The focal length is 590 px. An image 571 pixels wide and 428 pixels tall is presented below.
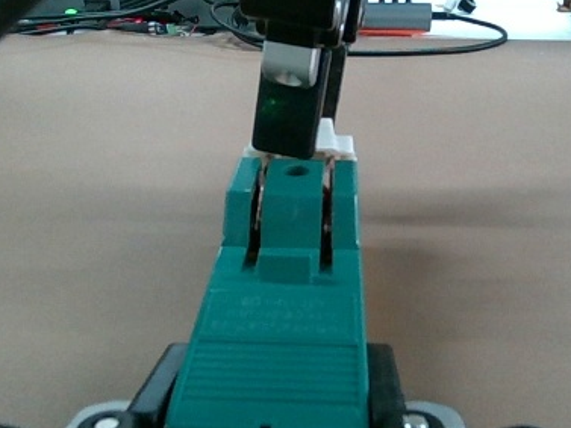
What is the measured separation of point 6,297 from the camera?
0.729 feet

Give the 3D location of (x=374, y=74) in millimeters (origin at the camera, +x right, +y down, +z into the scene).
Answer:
(74, -115, 474)

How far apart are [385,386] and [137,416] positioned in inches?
2.14

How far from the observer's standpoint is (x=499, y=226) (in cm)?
25.2

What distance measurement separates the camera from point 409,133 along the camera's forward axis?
1.160 ft

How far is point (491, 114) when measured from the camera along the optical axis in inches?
14.95

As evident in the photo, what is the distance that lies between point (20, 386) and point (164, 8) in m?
0.540

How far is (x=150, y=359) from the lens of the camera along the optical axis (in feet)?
0.621

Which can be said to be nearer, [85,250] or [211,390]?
[211,390]

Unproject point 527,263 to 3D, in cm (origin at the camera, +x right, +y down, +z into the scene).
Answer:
(9.5, 2.0, 22.5)

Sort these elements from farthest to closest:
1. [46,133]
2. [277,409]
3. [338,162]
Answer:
[46,133] > [338,162] > [277,409]

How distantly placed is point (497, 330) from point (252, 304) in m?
0.088

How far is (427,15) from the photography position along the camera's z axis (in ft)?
2.044

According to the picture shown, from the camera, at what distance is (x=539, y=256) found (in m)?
0.229

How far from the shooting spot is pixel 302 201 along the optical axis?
0.176 meters

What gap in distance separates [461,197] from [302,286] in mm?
143

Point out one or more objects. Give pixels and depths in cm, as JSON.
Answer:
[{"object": "load switch", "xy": [277, 327], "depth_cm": 14.8}]

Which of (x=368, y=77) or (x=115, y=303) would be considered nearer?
(x=115, y=303)
